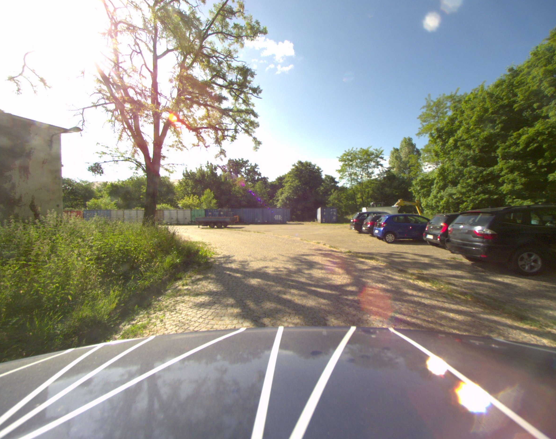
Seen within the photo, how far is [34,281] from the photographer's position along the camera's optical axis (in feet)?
10.6

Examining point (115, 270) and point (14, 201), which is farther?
point (14, 201)

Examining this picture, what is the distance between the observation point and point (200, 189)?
6004 centimetres

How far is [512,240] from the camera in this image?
16.3ft

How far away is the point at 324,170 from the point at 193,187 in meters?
32.0

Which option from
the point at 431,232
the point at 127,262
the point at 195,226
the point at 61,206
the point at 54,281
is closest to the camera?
the point at 54,281

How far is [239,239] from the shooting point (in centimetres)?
1430

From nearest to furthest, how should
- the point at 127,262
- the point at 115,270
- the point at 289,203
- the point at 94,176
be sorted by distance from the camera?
the point at 115,270 → the point at 127,262 → the point at 94,176 → the point at 289,203

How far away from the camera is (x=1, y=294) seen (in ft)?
8.57

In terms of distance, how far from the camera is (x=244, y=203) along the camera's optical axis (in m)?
57.0

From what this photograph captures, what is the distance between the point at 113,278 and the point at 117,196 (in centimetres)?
6770

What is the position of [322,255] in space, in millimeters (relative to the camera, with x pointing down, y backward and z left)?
(1459, -8543, -1797)

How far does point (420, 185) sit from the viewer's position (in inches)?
1154

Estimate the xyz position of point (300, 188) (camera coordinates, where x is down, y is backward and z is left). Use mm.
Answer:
(-6556, -45522, -4807)

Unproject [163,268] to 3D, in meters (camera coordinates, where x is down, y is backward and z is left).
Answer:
(1.28, -5.64, 2.99)

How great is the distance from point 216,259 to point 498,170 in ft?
80.2

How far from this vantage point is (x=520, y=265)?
4967 millimetres

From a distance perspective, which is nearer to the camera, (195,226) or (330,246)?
(330,246)

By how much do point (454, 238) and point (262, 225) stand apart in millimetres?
25237

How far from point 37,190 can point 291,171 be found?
140ft

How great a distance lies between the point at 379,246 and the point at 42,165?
16.1m

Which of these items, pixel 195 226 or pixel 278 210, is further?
pixel 278 210

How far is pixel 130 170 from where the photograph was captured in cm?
1073
